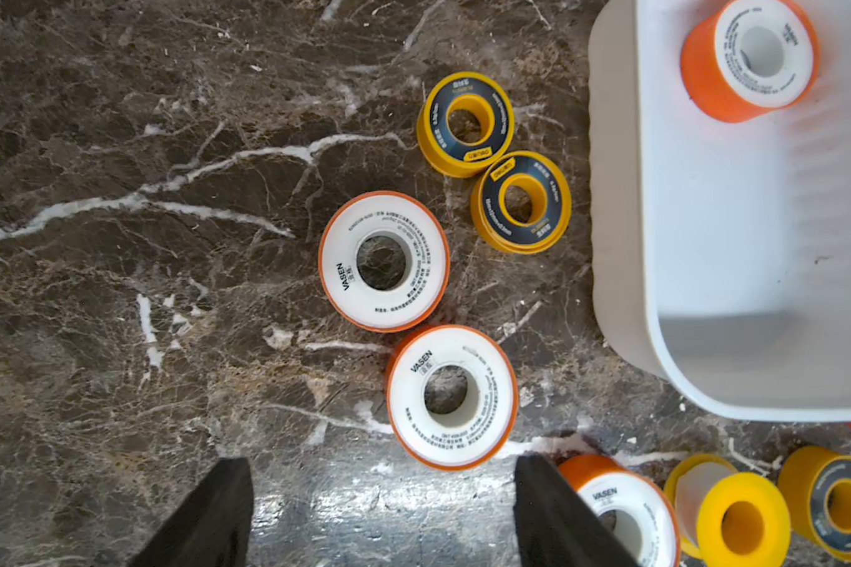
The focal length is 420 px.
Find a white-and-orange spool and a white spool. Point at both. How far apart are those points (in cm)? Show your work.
White-and-orange spool: pixel (611, 488), depth ≈ 23.0 cm
White spool: pixel (378, 215), depth ≈ 23.1 cm
Difference in the image plane ≈ 18.9 cm
Depth difference = 23.1 − 23.0 = 0.1 cm
Total distance = √(difference in the image plane² + depth difference²) = √(18.9² + 0.1²) = 18.9 cm
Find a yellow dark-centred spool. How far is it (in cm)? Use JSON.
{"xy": [836, 491], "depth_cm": 25.5}
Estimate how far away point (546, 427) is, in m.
0.253
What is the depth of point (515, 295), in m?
0.258
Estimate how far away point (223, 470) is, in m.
0.087
